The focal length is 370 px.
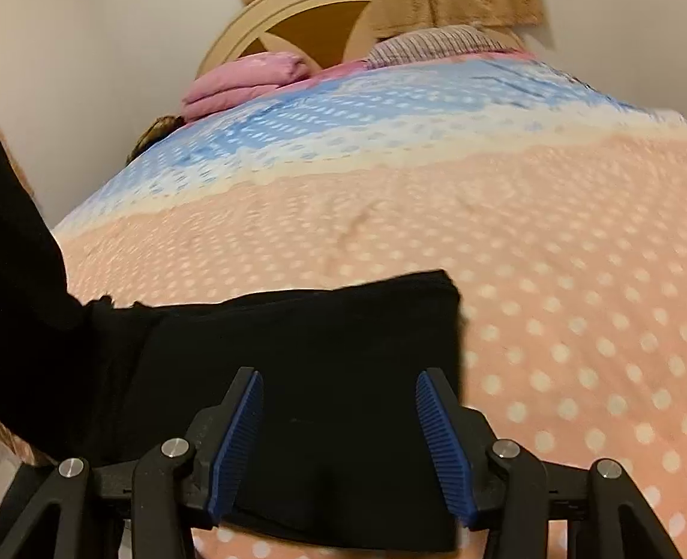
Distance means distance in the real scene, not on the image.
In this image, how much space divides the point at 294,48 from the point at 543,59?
4.133 ft

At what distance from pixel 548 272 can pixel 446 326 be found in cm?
6.9

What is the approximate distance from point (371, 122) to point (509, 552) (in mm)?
665

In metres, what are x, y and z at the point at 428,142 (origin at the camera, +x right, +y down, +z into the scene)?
(0.115, -0.184, 0.462)

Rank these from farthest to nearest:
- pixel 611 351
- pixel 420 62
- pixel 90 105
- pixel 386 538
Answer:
pixel 90 105 → pixel 420 62 → pixel 611 351 → pixel 386 538

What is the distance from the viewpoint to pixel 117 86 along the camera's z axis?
185.0 centimetres

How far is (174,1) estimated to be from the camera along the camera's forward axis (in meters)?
1.494

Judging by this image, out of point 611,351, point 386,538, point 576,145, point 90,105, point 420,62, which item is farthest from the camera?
point 90,105

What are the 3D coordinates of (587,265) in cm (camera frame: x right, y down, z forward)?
(13.6, -0.8, 17.3)

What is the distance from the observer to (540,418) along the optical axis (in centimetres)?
13.2

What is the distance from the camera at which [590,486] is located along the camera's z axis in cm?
6.0

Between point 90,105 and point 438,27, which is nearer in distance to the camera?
point 438,27

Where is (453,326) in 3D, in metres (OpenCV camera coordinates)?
(0.053, 0.023, 0.173)

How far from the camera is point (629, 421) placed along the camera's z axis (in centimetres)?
11.0

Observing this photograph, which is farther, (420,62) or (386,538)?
(420,62)

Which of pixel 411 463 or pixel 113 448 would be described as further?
pixel 113 448

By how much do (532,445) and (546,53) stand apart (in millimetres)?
1947

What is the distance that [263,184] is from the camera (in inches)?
19.13

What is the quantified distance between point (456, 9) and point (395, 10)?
0.283 m

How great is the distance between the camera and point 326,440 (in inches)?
5.85

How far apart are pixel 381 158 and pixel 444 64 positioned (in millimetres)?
879

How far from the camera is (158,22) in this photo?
1580 millimetres

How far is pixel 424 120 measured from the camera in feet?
1.815
